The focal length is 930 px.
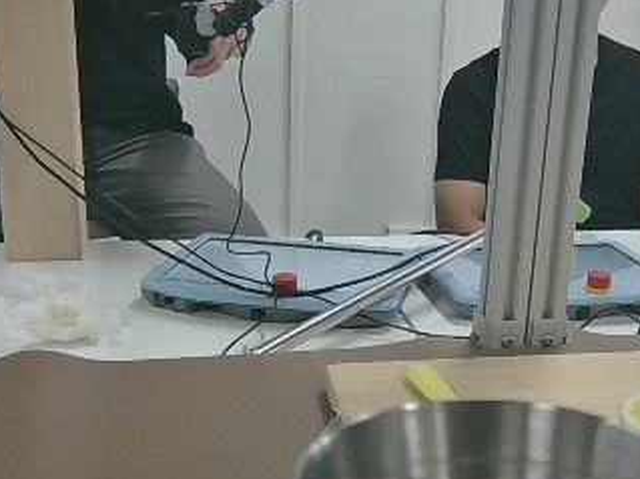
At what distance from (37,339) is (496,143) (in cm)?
53.2

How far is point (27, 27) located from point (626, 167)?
42.01 inches

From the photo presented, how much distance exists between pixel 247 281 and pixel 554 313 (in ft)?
1.504

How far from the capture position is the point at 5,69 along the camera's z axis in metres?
1.183

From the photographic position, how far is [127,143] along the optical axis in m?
1.572

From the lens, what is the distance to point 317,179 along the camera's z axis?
2643 mm

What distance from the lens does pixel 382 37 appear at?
8.427 feet

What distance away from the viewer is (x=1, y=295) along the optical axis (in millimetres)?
1026

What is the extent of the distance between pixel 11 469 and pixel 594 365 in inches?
14.76

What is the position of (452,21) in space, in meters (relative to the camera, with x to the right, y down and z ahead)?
(0.366, -0.602, 2.585)

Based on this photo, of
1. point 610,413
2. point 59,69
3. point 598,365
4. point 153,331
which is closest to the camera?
point 610,413

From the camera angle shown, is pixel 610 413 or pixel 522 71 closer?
pixel 610 413

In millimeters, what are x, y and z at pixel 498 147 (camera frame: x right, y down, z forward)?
(126, -65, 652)

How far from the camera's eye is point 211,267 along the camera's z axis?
1115mm

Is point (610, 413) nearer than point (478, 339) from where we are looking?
Yes

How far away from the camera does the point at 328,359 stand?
2.200 ft

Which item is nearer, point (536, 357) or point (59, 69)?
point (536, 357)

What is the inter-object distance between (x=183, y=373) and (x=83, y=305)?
0.385 metres

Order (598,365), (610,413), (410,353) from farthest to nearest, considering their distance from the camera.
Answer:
1. (410,353)
2. (598,365)
3. (610,413)

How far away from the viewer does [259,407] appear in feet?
1.959

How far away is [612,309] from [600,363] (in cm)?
45.4

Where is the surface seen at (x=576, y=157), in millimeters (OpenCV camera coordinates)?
(183, -59, 656)

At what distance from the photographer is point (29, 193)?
1.217 m
